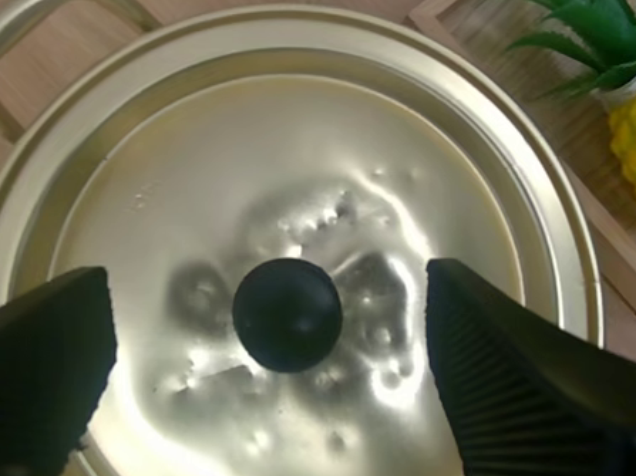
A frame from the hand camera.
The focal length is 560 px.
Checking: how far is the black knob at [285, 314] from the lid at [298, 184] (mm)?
43 millimeters
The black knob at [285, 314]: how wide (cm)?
2.4 centimeters
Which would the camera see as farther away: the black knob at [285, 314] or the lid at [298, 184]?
the lid
